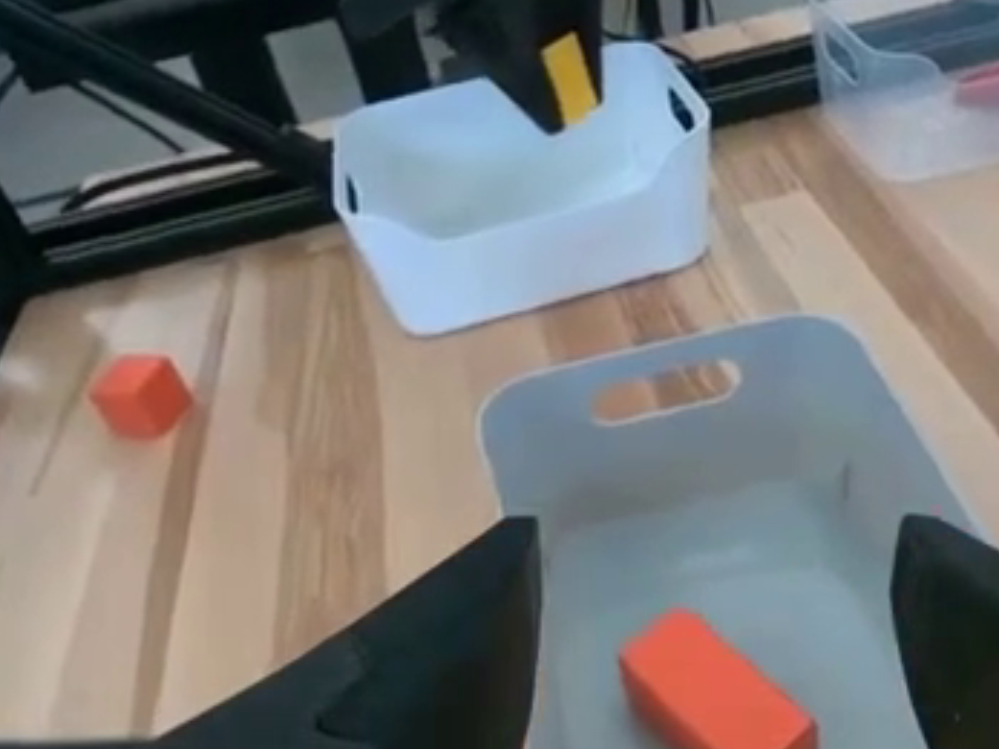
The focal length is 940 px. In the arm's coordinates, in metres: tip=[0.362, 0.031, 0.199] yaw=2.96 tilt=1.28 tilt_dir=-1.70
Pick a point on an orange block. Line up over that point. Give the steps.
Orange block: at (718, 710)
Spot straight below the gripper: below the picture
Error right in the picture ≈ -0.013 m
Error up in the picture ≈ 0.090 m
Picture right, in the arm's axes = (cos(yaw), sin(yaw)) = (cos(2.96), sin(2.96)) = (-0.984, 0.181)
Picture up, in the arm's axes = (-sin(yaw), cos(yaw)) = (-0.181, -0.984)
Move = error right × picture right + error up × picture up = -0.013 × (-0.984, 0.181) + 0.090 × (-0.181, -0.984) = (-0.003, -0.091) m
Goal = tip + move = (0.362, 0.031) + (-0.003, -0.091) = (0.359, -0.060) m
Length of the move = √((-0.003)² + (-0.091)²) = 0.091 m
Lined up before moving (within 0.02 m)? 0.091 ≥ 0.02, so no
